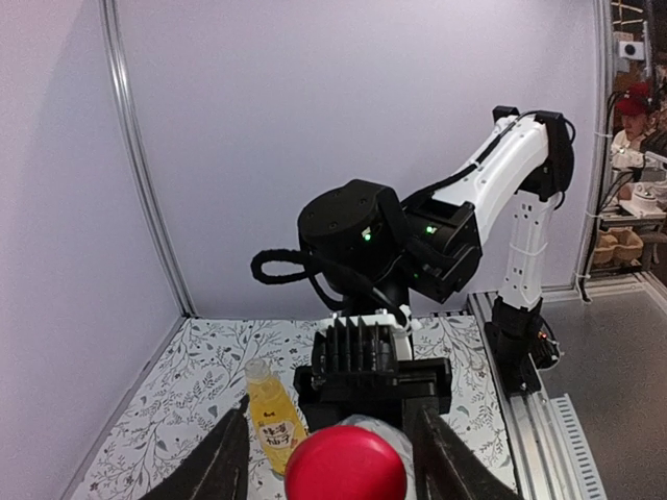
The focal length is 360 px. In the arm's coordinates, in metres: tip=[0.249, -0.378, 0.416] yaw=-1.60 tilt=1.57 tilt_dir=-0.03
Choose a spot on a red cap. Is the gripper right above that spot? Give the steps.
Red cap: pixel (344, 463)
Spot straight below the gripper: below the image
Gap right in the image ≈ 0.003 m
Gap up in the image ≈ -0.015 m (as if seen from straight overhead; perspective puts the point's pixel above the landing spot)
Image right, in the arm's axes = (cos(yaw), sin(yaw)) = (cos(-1.60), sin(-1.60)) = (-0.029, -1.000)
Image up, in the arm's axes = (-sin(yaw), cos(yaw)) = (1.000, -0.029)
Move = gap right × image right + gap up × image up = 0.003 × (-0.029, -1.000) + (-0.015) × (1.000, -0.029) = (-0.015, -0.003) m
New position = tip + move = (0.249, -0.378) + (-0.015, -0.003) = (0.234, -0.381) m
Distance to move = √((-0.015)² + (-0.003)²) = 0.015 m
Lined up (within 0.02 m)? 0.015 < 0.02, so yes
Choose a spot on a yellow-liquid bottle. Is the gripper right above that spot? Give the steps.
Yellow-liquid bottle: pixel (278, 427)
Spot straight below the gripper: below the image
Gap right in the image ≈ -0.101 m
Gap up in the image ≈ 0.204 m
Image right, in the arm's axes = (cos(yaw), sin(yaw)) = (cos(-1.60), sin(-1.60)) = (-0.029, -1.000)
Image up, in the arm's axes = (-sin(yaw), cos(yaw)) = (1.000, -0.029)
Move = gap right × image right + gap up × image up = -0.101 × (-0.029, -1.000) + 0.204 × (1.000, -0.029) = (0.207, 0.095) m
New position = tip + move = (0.249, -0.378) + (0.207, 0.095) = (0.456, -0.283) m
Distance to move = √(0.207² + 0.095²) = 0.228 m
Lined up (within 0.02 m)? 0.228 ≥ 0.02, so no
